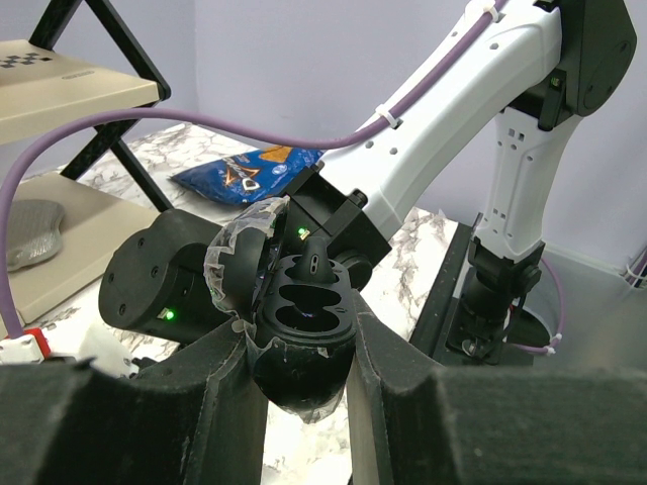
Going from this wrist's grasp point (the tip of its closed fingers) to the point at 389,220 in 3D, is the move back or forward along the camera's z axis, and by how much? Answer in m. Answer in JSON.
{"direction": "forward", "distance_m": 0.116}

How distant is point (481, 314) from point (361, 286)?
0.369m

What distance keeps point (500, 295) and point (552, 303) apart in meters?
0.175

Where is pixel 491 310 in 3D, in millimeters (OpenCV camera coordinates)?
(232, 89, 553)

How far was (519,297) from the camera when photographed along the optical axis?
0.526 metres

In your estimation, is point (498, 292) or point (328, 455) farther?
point (498, 292)

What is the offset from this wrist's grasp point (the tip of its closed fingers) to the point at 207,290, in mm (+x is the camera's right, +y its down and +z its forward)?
(-59, 5, 70)

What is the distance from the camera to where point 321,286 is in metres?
0.109

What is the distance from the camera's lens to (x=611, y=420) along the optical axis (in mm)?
32

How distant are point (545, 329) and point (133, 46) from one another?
0.697 meters

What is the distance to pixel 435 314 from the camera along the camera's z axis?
581mm

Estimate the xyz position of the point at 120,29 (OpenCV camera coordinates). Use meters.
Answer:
(-0.261, -0.276, 0.497)

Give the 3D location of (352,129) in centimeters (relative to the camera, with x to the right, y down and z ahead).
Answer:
(5.7, -25.7, 86.5)

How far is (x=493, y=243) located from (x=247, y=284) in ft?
1.511

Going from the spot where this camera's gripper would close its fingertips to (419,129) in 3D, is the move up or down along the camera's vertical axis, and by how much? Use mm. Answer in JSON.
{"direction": "up", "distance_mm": 94}

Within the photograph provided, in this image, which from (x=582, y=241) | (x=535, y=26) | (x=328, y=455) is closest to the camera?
(x=535, y=26)

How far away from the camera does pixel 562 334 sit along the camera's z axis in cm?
58.6

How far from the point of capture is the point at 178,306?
0.675 feet

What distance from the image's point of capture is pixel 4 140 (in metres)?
0.357

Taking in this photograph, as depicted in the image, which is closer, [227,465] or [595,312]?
[227,465]

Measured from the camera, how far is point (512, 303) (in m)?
0.562

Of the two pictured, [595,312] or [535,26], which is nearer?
[535,26]

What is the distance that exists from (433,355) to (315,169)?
34.6 cm

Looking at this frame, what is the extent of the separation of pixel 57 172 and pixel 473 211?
81.5 cm

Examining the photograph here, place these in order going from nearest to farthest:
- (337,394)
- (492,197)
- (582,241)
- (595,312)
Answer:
(337,394), (492,197), (595,312), (582,241)

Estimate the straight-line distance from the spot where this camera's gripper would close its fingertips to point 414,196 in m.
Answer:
0.151

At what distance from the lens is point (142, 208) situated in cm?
61.7
